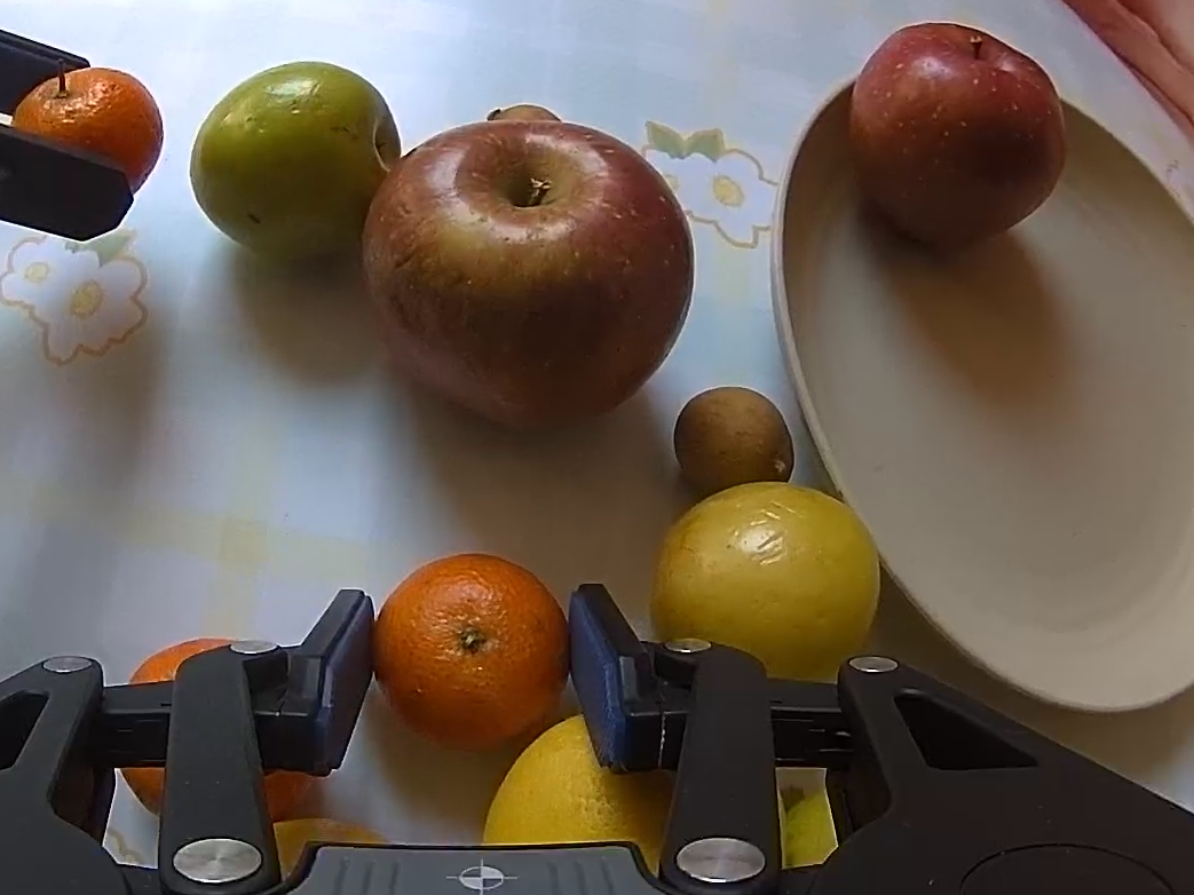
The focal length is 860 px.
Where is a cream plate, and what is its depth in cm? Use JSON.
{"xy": [1041, 418], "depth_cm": 20.4}
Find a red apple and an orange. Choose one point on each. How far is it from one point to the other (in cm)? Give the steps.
Red apple: at (526, 252), depth ≈ 14.7 cm
Orange: at (468, 646), depth ≈ 13.3 cm
Offset across the image ≈ 6.6 cm
Depth offset = 14.7 − 13.3 = 1.4 cm
Total distance = √(offset across the image² + depth offset²) = √(6.6² + 1.4²) = 6.7 cm
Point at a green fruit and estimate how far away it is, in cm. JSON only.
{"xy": [291, 159], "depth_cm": 17.4}
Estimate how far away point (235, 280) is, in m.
0.203
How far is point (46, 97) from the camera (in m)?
0.158
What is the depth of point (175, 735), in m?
0.075
